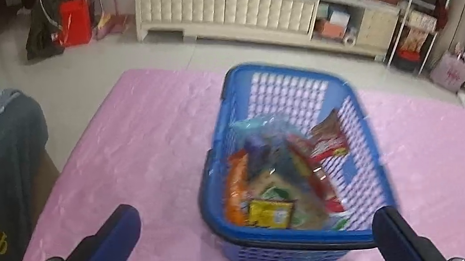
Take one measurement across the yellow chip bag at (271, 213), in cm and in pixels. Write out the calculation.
Real size ≈ 5.1 cm
Edge pixels: (247, 211), (291, 216)
Apparent size = √((291 − 247)² + (216 − 211)²) = 44 px
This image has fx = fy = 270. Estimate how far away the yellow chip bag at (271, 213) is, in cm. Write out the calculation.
Depth = focal length × real size / apparent size = 270 × 5.1 / 44 = 31.3 cm
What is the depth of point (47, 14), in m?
1.256
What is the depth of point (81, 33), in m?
1.525
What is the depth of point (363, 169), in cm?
29.5
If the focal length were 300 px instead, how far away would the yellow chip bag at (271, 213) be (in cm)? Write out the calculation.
Depth = focal length × real size / apparent size = 300 × 5.1 / 44 = 34.8 cm
